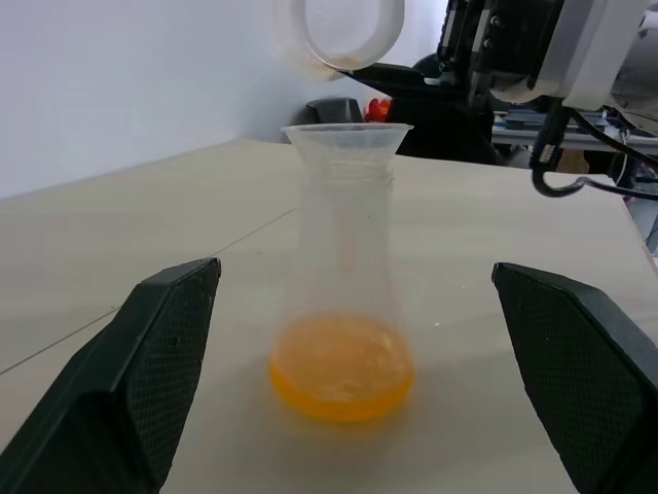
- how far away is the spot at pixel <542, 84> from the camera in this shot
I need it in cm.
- Approximately 17 centimetres.
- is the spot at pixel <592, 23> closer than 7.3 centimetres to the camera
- No.
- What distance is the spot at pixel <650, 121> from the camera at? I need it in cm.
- Approximately 22 centimetres.
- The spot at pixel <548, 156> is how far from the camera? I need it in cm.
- Approximately 20 centimetres.
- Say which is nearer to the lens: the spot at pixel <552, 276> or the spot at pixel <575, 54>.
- The spot at pixel <552, 276>.
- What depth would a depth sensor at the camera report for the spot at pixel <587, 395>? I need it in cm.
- Approximately 7 centimetres.
